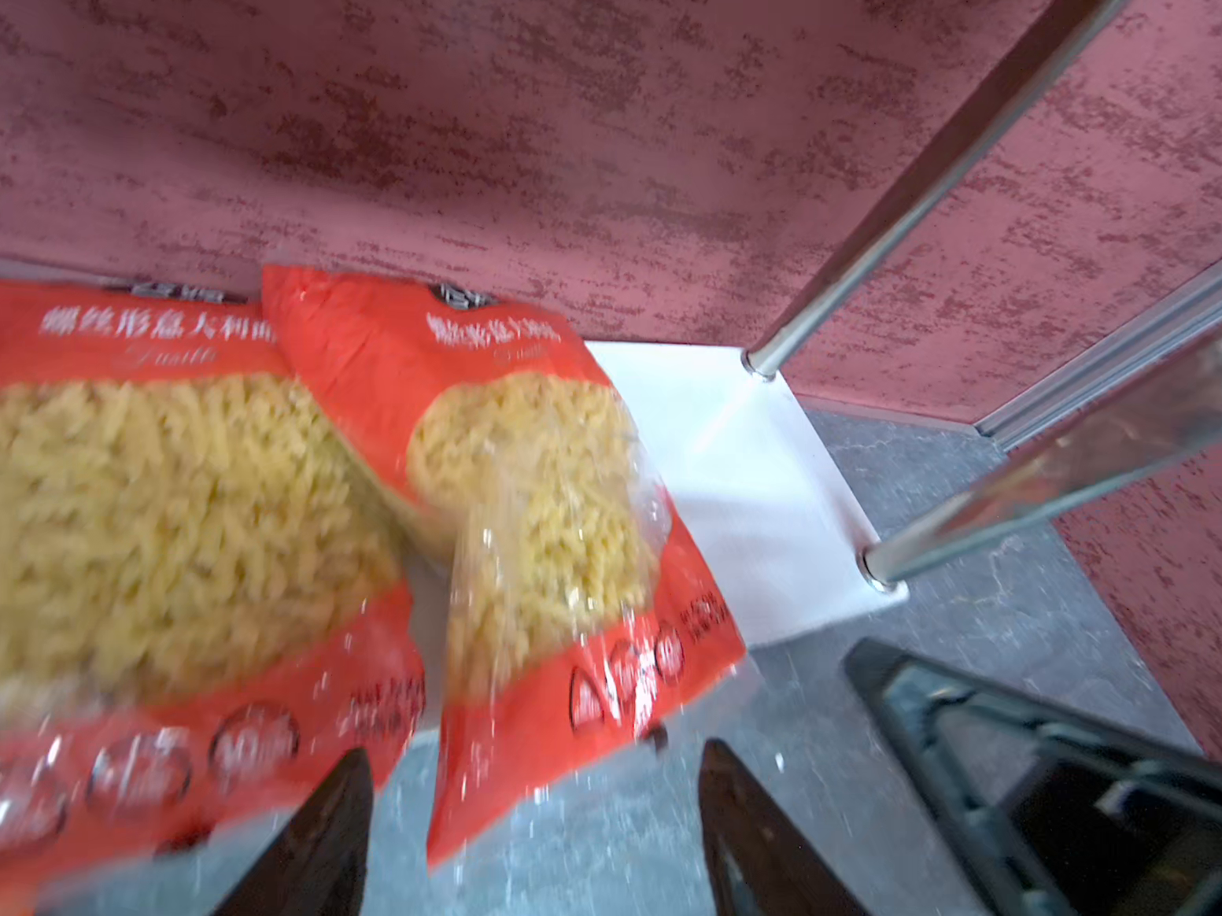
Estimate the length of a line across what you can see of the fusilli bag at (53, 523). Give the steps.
Real size: about 18.6 cm
Edges: (10, 283), (114, 857)
Apparent size = sqrt((114 - 10)^2 + (857 - 283)^2) = 583 px
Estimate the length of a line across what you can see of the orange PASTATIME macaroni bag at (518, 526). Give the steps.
Real size: about 19.0 cm
Edges: (446, 285), (589, 762)
Apparent size = sqrt((589 - 446)^2 + (762 - 285)^2) = 498 px
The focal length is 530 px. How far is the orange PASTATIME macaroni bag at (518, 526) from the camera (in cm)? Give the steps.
Distance from the camera = focal length * real size / apparent size = 530 * 19.0 / 498 = 20.2 cm
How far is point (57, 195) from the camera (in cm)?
31.6
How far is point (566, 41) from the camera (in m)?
0.281
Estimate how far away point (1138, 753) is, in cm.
11.7
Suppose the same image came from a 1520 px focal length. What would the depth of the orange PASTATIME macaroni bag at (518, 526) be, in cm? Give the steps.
Distance from the camera = focal length * real size / apparent size = 1520 * 19.0 / 498 = 58.0 cm
